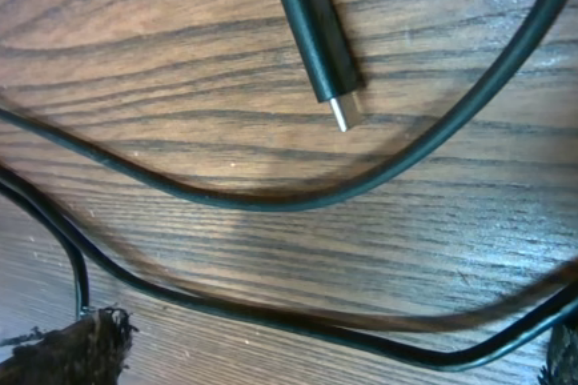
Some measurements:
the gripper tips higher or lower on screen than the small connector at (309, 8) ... lower
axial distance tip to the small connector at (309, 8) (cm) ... 2
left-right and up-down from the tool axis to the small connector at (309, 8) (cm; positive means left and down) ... [+1, -7]
